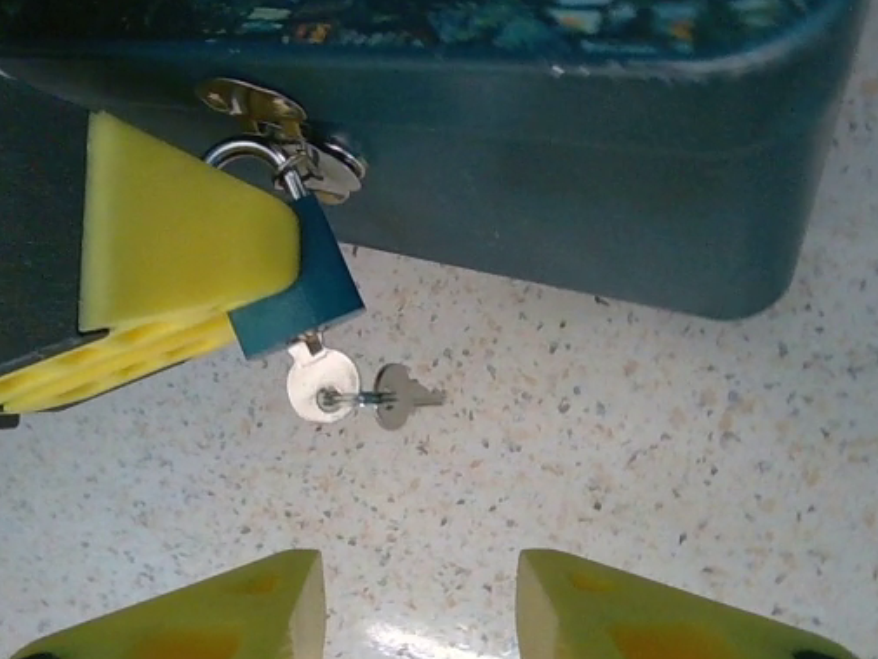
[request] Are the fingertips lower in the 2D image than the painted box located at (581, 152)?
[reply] yes
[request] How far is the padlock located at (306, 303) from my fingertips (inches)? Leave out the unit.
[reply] 2.2
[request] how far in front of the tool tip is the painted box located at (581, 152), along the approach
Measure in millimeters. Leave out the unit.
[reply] 28
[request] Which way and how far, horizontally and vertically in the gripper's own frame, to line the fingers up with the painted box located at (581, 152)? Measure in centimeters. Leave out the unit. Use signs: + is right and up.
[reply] (2.3, 5.3)
